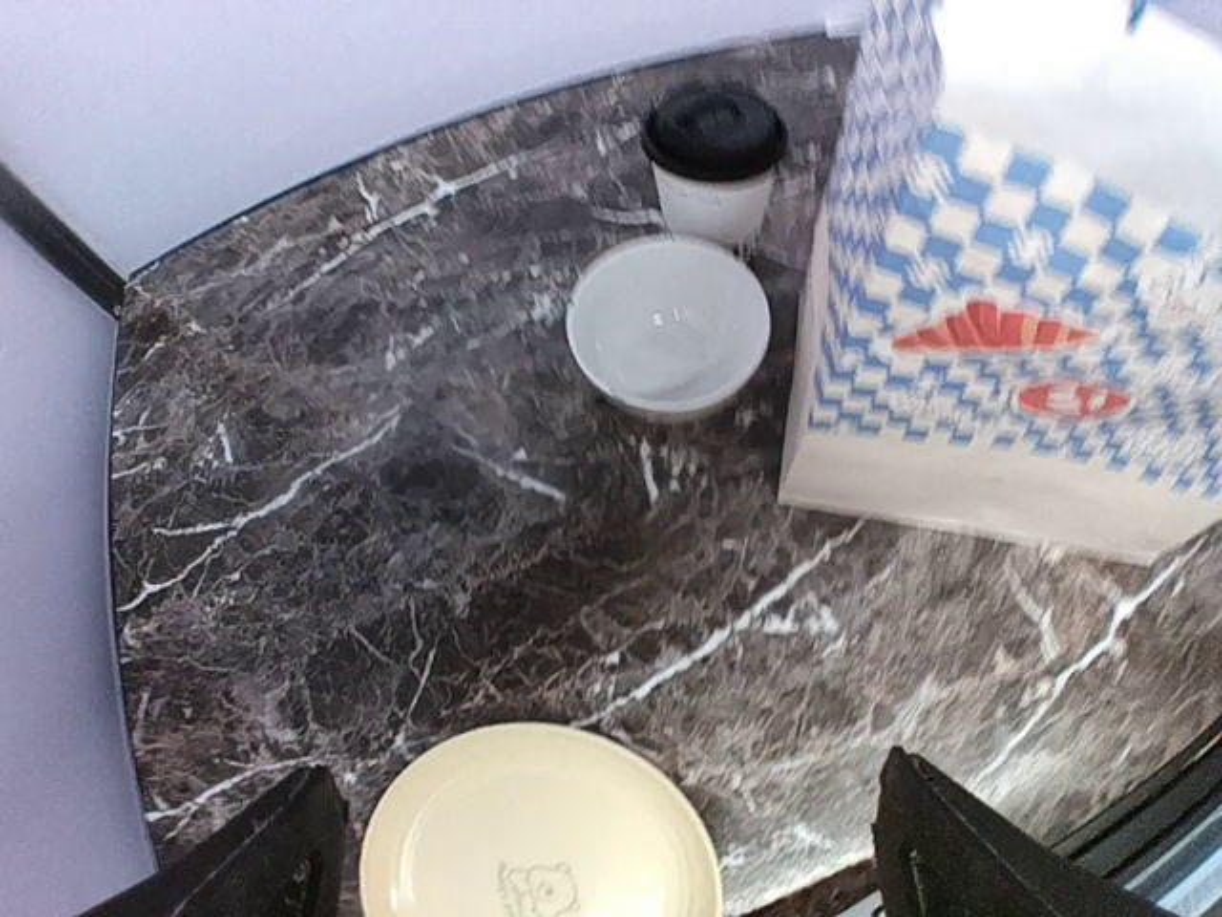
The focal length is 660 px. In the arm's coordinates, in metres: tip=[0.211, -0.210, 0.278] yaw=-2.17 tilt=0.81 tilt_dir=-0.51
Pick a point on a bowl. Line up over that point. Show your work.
Bowl: pixel (669, 325)
Going straight down, the gripper lands at: (653, 739)
Gap right in the image ~ 0.021 m
Gap up in the image ~ 0.252 m
Image right, in the arm's axes = (cos(yaw), sin(yaw)) = (cos(-2.17), sin(-2.17)) = (-0.564, -0.826)
Image up, in the arm's axes = (-sin(yaw), cos(yaw)) = (0.826, -0.564)
Move = gap right * image right + gap up * image up = 0.021 * (-0.564, -0.826) + 0.252 * (0.826, -0.564) = (0.196, -0.159) m
New position = tip + move = (0.211, -0.210) + (0.196, -0.159) = (0.407, -0.369) m
Length of the move = sqrt(0.196**2 + (-0.159)**2) = 0.252 m
Already lined up (within 0.02 m)? 0.252 >= 0.02, so no
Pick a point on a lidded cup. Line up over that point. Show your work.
Lidded cup: pixel (716, 161)
Going straight down, the gripper lands at: (653, 739)
Gap right in the image ~ 0.054 m
Gap up in the image ~ 0.298 m
Image right, in the arm's axes = (cos(yaw), sin(yaw)) = (cos(-2.17), sin(-2.17)) = (-0.564, -0.826)
Image up, in the arm's axes = (-sin(yaw), cos(yaw)) = (0.826, -0.564)
Move = gap right * image right + gap up * image up = 0.054 * (-0.564, -0.826) + 0.298 * (0.826, -0.564) = (0.216, -0.213) m
New position = tip + move = (0.211, -0.210) + (0.216, -0.213) = (0.427, -0.423) m
Length of the move = sqrt(0.216**2 + (-0.213)**2) = 0.303 m
Already lined up (within 0.02 m)? 0.303 >= 0.02, so no
